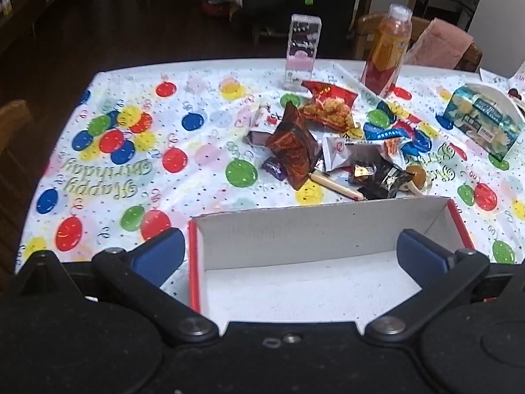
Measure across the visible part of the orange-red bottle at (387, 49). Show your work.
Real span: about 6.1 cm
Endpoints: (373, 44), (404, 55)
Span in pixels = sqrt((404 - 373)^2 + (55 - 44)^2) = 33 px
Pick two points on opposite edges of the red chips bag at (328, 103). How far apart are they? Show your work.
Real span: about 7.1 cm
Endpoints: (326, 125), (330, 84)
Span in pixels = sqrt((330 - 326)^2 + (125 - 84)^2) = 41 px
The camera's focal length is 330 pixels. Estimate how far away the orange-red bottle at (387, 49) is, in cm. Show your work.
Depth = focal length * real span / span in pixels = 330 * 6.1 / 33 = 61.0 cm
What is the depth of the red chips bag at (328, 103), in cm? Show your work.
Depth = focal length * real span / span in pixels = 330 * 7.1 / 41 = 57.1 cm
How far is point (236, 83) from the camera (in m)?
0.62
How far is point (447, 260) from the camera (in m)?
0.10
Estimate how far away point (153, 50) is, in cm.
200.9
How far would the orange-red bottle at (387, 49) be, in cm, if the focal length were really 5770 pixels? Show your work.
Depth = focal length * real span / span in pixels = 5770 * 6.1 / 33 = 1066.6 cm
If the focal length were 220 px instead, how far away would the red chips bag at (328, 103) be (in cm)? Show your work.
Depth = focal length * real span / span in pixels = 220 * 7.1 / 41 = 38.1 cm
